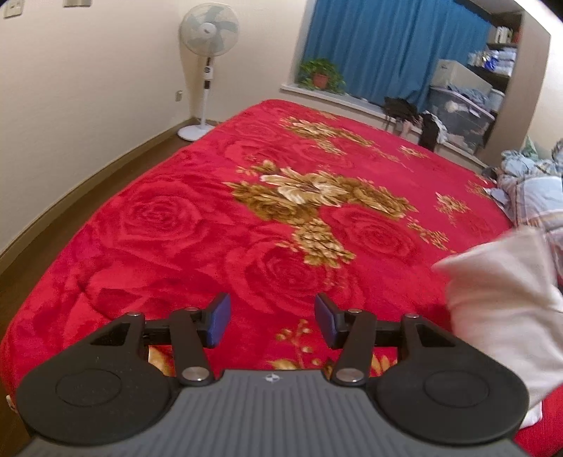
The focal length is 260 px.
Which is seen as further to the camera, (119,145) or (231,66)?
(231,66)

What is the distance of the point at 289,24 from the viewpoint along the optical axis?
1.52 metres

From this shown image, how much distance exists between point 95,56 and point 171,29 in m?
0.72

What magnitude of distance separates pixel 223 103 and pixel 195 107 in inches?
9.86

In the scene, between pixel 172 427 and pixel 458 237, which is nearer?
pixel 172 427

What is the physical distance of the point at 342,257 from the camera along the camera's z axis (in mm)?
448

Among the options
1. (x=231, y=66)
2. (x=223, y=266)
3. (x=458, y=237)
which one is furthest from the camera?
(x=231, y=66)

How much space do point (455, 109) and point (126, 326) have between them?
2.47 metres

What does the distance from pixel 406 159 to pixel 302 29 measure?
1502 mm

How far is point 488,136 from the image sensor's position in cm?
166.2

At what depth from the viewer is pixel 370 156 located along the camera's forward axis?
97.4 centimetres

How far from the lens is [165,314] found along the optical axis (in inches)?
11.38

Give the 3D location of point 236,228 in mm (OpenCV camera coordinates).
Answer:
(-65, -11, 447)

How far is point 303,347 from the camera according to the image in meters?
0.30

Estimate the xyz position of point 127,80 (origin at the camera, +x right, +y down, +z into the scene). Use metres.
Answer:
(-0.860, -0.899, 1.154)

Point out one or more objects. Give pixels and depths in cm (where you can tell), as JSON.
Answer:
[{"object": "blue curtain", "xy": [387, 46], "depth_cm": 188.7}, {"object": "cloth", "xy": [503, 295]}, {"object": "standing fan", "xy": [208, 67], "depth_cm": 163.7}, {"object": "bed", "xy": [197, 225], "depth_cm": 43.0}, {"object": "potted plant", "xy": [321, 75], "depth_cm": 199.4}]

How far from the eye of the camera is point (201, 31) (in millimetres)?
1345

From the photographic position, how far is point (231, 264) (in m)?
0.38
